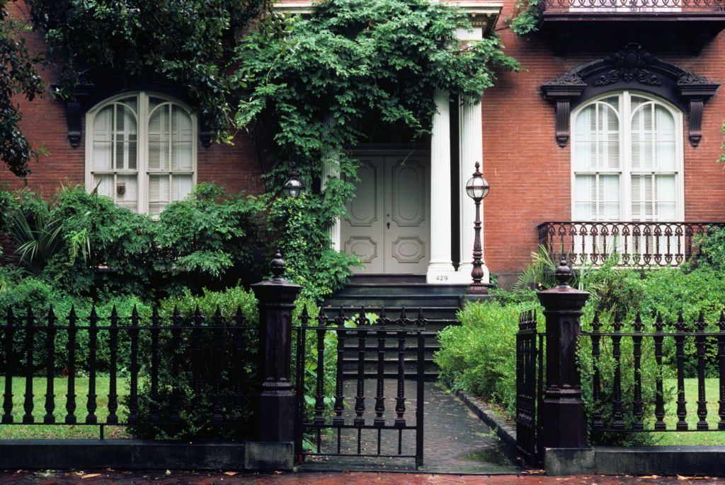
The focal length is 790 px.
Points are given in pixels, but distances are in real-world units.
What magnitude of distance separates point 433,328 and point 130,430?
23.1ft

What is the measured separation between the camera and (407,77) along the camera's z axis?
14766 millimetres

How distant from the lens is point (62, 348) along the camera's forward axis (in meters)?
10.8

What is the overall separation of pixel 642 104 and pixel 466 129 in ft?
11.9

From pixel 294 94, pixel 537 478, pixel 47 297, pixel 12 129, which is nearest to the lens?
pixel 537 478

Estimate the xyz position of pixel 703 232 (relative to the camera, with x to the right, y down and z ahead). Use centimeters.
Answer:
(644, -19, 1486)

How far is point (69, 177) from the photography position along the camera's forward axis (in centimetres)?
1550

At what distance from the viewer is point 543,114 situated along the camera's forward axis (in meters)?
15.6

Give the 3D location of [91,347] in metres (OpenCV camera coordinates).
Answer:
(-2.15, 0.84, 6.25)

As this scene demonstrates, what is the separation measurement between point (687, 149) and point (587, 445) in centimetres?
1119

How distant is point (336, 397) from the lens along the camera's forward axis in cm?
621

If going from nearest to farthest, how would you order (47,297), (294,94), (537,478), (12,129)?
1. (537,478)
2. (12,129)
3. (47,297)
4. (294,94)

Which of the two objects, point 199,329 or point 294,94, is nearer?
point 199,329

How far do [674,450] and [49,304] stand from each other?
9.22 meters

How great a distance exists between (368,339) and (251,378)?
20.1 ft

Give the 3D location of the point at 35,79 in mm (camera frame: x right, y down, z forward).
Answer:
(-4017, -2006, 9664)

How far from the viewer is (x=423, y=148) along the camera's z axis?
1655cm

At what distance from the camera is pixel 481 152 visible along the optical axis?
15188 mm

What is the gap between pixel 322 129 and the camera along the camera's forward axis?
14578 mm

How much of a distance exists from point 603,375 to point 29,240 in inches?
439

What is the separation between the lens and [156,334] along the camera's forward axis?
621cm

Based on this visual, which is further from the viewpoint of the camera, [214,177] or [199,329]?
[214,177]

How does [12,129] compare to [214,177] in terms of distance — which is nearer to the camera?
[12,129]
